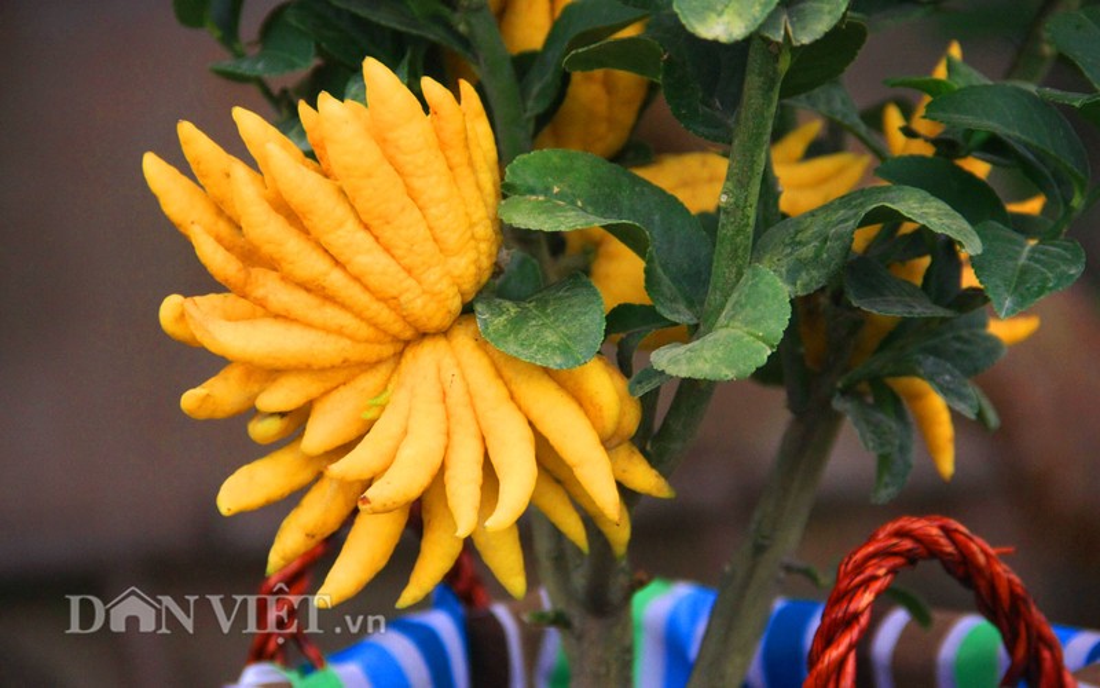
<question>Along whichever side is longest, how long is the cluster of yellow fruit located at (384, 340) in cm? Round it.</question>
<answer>~20 centimeters</answer>
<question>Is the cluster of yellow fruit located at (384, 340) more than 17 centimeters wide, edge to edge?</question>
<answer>nope</answer>
